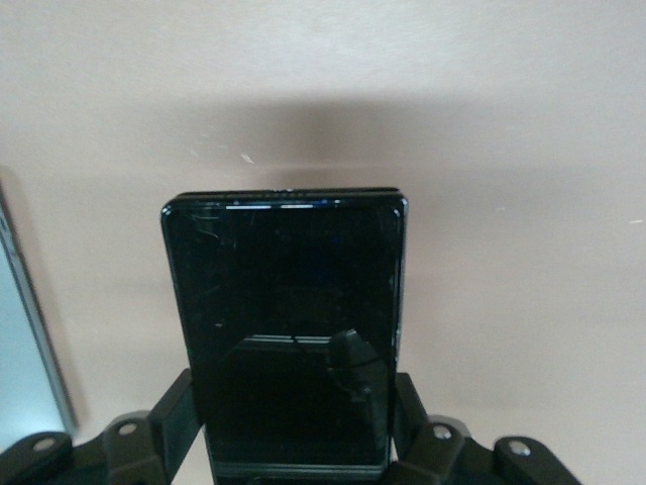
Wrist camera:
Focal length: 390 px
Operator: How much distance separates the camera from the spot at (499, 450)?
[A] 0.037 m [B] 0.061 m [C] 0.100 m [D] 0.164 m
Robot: C
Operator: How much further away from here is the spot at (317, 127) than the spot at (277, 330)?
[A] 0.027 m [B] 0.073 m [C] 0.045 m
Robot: B
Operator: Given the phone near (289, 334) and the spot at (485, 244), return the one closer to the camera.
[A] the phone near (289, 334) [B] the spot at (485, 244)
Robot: A
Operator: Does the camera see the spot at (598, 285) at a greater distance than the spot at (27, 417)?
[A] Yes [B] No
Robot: B
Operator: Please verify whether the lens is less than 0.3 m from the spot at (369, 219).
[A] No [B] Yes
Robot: B
